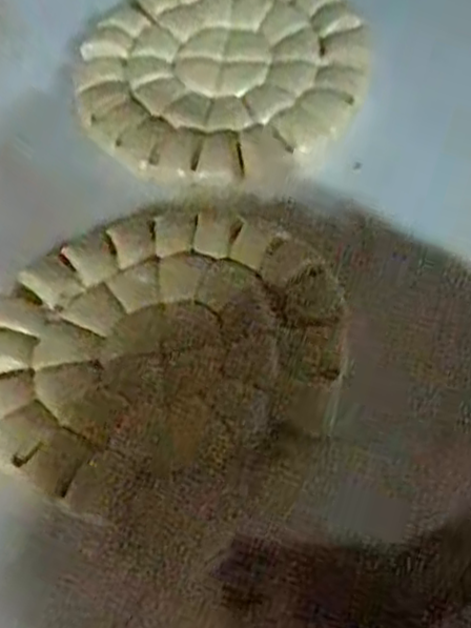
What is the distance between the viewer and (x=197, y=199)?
68.5 centimetres

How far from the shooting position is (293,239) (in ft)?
2.126

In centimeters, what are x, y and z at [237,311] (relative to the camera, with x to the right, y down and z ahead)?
(0.2, 0.0, 61.4)

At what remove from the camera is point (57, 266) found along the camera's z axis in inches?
25.71

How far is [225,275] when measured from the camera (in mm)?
636

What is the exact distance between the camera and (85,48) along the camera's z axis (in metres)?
0.814

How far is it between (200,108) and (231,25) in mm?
116

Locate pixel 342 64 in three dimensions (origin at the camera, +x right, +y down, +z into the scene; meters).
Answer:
(0.106, -0.239, 0.768)

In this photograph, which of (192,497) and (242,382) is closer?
(192,497)

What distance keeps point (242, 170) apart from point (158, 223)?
100 mm

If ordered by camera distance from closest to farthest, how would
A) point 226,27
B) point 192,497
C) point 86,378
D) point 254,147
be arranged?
point 192,497 → point 86,378 → point 254,147 → point 226,27

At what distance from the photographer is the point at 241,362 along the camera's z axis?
0.594 meters

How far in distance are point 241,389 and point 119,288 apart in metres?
0.138

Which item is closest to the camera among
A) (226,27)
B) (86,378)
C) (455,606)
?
(455,606)

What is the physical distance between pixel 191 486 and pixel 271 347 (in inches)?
5.05

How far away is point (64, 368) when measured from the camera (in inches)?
23.41

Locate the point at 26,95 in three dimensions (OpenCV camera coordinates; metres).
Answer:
(-0.219, -0.228, 0.861)

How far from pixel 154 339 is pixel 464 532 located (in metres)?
0.279

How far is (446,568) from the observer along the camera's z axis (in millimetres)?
465

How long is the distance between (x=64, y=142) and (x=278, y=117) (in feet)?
0.882

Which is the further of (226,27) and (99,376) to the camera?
(226,27)

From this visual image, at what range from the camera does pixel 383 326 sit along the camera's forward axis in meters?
0.595

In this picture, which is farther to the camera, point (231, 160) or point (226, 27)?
point (226, 27)
